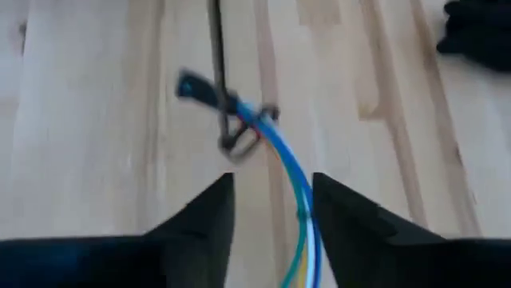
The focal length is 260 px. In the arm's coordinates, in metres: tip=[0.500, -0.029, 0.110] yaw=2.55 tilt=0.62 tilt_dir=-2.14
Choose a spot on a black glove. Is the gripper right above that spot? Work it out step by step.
Black glove: pixel (477, 26)
Going straight down, the gripper lands at: (267, 198)
Gap right in the image ≈ 0.183 m
Gap up in the image ≈ 0.146 m
Image right, in the arm's axes = (cos(yaw), sin(yaw)) = (cos(2.55), sin(2.55)) = (-0.830, 0.558)
Image up, in the arm's axes = (-sin(yaw), cos(yaw)) = (-0.558, -0.830)
Move = gap right × image right + gap up × image up = 0.183 × (-0.830, 0.558) + 0.146 × (-0.558, -0.830) = (-0.233, -0.019) m
New position = tip + move = (0.500, -0.029) + (-0.233, -0.019) = (0.267, -0.048) m
Distance to move = √((-0.233)² + (-0.019)²) = 0.234 m
Lined up (within 0.02 m)? 0.234 ≥ 0.02, so no
